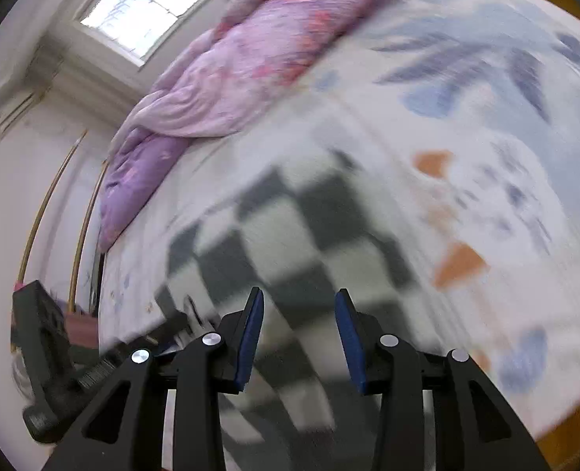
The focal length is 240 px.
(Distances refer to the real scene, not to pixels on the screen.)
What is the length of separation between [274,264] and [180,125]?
0.601m

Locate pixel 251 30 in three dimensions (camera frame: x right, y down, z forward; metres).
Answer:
(-0.113, -0.578, 0.492)

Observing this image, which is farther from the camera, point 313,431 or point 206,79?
point 206,79

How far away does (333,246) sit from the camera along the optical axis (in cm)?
29.1

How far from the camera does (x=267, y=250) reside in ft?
1.169

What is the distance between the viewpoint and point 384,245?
25.1cm

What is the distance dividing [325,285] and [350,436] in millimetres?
193

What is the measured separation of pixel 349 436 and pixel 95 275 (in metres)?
2.070

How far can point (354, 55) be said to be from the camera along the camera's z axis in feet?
1.336

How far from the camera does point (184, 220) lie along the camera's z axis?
552 mm

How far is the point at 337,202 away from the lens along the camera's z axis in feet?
1.006

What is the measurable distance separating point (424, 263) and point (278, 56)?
1.774 feet

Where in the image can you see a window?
(147, 14)

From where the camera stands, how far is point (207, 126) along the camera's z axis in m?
0.612

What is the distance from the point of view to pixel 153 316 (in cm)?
52.0

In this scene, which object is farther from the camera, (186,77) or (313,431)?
(186,77)

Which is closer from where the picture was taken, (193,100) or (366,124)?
(366,124)

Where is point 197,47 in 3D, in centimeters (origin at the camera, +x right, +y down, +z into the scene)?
(-40.3, -79.8, 74.3)
